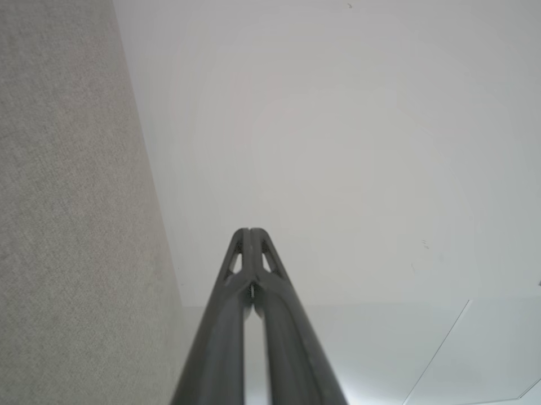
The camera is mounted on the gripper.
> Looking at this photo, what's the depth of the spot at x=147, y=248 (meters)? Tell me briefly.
About 0.375 metres.
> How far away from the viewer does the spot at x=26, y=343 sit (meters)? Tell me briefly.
Roughly 0.168 metres from the viewpoint.
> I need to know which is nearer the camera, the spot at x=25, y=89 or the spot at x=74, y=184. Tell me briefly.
It looks like the spot at x=25, y=89 is nearer.
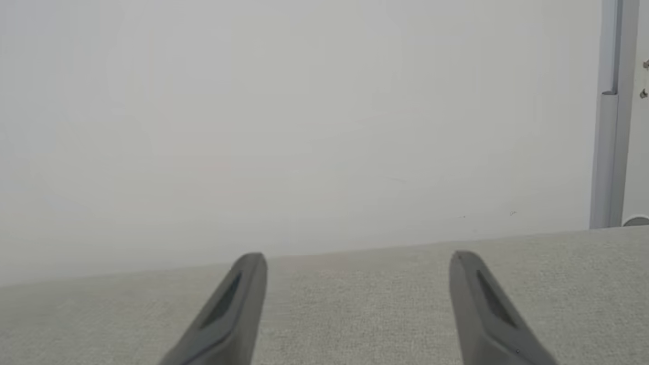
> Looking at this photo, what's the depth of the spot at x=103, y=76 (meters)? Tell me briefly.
About 0.625 metres.
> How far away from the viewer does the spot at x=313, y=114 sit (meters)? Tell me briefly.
Roughly 0.611 metres from the viewpoint.
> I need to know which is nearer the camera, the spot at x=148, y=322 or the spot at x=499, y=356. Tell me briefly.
It looks like the spot at x=499, y=356 is nearer.
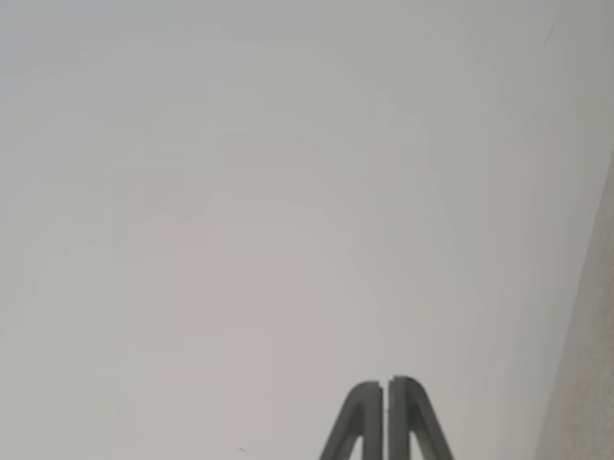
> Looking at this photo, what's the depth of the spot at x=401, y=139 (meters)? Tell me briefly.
About 0.496 metres.
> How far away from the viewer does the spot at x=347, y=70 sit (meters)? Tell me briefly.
Roughly 0.483 metres from the viewpoint.
